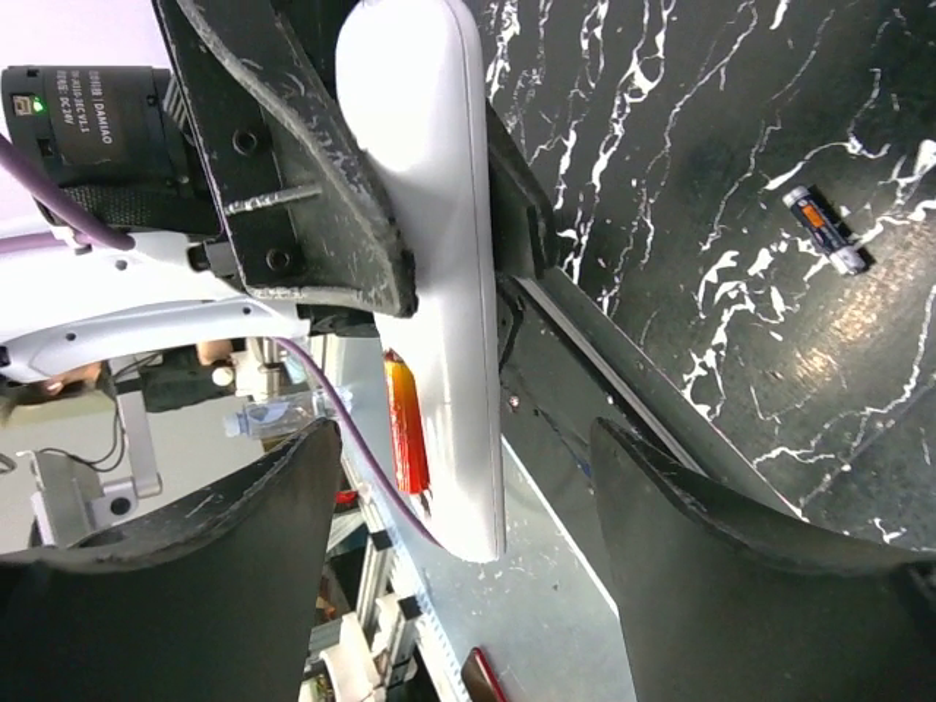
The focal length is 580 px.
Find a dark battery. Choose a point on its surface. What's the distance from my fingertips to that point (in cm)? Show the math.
Where the fingertips would meet: at (466, 432), depth ≈ 14.9 cm
Dark battery: at (829, 242), depth ≈ 23.4 cm
Forward = object depth − fingertip depth = 23.4 − 14.9 = 8.5 cm
Right of the fingertips ≈ 14.9 cm
Down from the fingertips ≈ -6.7 cm
Straight-line distance = √(forward² + right² + down²) = √(8.5² + 14.9² + (-6.7)²) = 18.4 cm
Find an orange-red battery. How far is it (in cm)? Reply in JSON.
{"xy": [411, 467], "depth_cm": 15.2}
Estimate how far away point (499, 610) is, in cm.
55.7
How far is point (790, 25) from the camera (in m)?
0.242
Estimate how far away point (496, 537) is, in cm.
15.7
